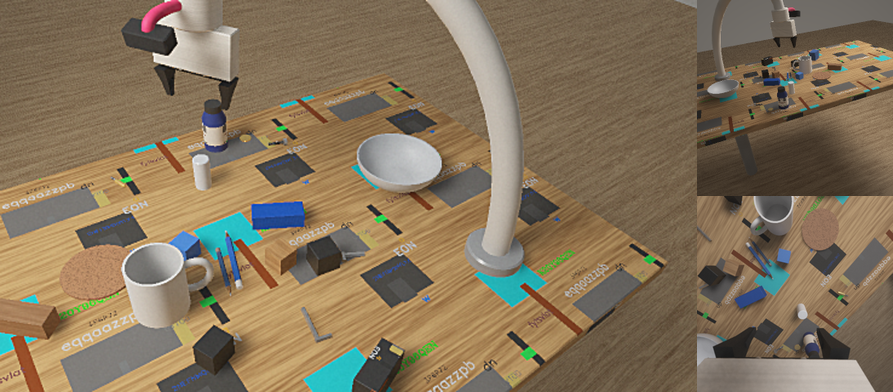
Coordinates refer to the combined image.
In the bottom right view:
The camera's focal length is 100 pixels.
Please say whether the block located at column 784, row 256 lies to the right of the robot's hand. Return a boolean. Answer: False
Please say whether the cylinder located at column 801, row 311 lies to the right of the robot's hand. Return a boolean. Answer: True
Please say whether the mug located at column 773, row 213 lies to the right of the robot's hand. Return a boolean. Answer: False
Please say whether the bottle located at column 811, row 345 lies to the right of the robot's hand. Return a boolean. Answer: True
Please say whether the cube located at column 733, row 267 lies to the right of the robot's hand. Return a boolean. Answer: False
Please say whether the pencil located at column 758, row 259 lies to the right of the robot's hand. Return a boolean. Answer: False
